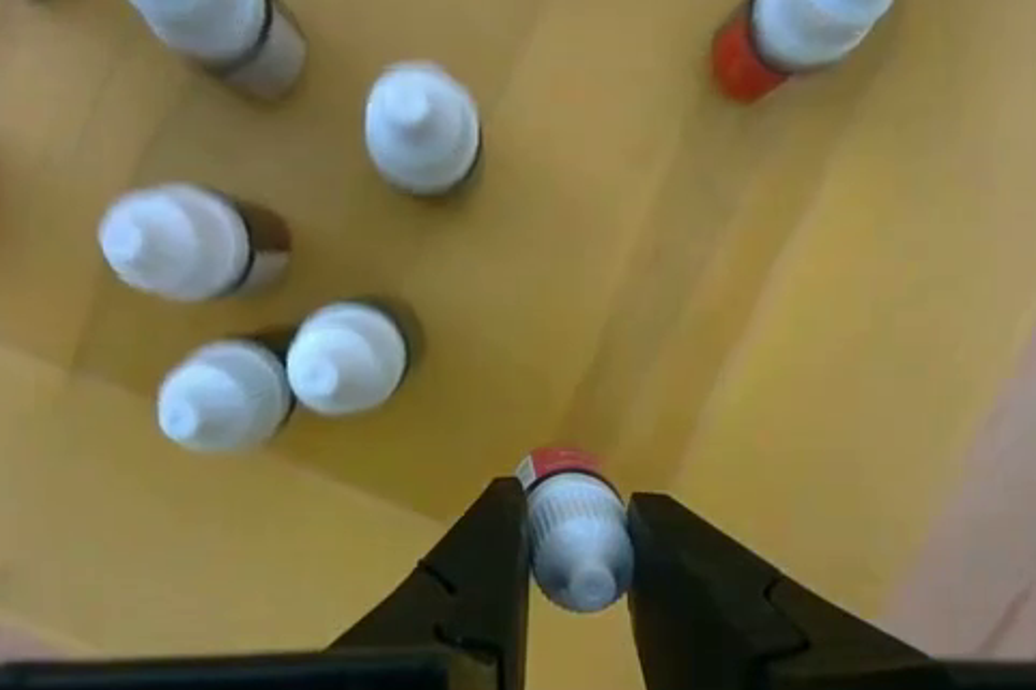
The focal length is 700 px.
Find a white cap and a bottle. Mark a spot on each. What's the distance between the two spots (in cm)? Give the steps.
White cap: at (422, 136), depth ≈ 10.2 cm
Bottle: at (194, 246), depth ≈ 10.5 cm
Offset in the image plane ≈ 3.8 cm
Depth offset = 10.5 − 10.2 = 0.3 cm
Distance = √(offset in the image plane² + depth offset²) = √(3.8² + 0.3²) = 3.8 cm
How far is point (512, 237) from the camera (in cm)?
14.5
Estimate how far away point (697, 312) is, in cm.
14.9
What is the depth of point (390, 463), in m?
0.153
